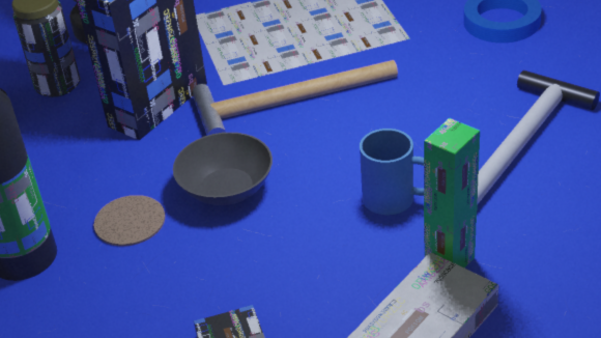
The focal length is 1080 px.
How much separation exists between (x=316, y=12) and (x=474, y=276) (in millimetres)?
659

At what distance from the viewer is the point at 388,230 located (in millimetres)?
1348

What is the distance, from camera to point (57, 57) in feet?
5.183

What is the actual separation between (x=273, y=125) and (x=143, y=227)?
0.850 feet

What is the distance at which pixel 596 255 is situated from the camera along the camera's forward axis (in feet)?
4.228

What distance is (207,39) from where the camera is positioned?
5.612ft

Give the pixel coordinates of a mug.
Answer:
(388, 177)

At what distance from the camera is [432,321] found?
1.181m

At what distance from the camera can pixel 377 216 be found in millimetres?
1369

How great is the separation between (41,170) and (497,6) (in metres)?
0.748

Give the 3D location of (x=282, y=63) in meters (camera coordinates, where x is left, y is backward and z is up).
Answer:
(0.028, -1.643, 0.160)

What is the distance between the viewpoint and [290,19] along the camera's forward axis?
1737mm

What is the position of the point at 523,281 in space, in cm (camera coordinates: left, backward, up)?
(-26.0, -126.6, -13.1)

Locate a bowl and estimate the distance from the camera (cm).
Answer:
(223, 167), 145.7 cm

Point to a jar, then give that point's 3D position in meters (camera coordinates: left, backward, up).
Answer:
(46, 41), at (0.370, -1.557, 0.185)

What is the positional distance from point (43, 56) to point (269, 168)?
41.8 cm

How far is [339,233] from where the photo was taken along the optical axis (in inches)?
53.16
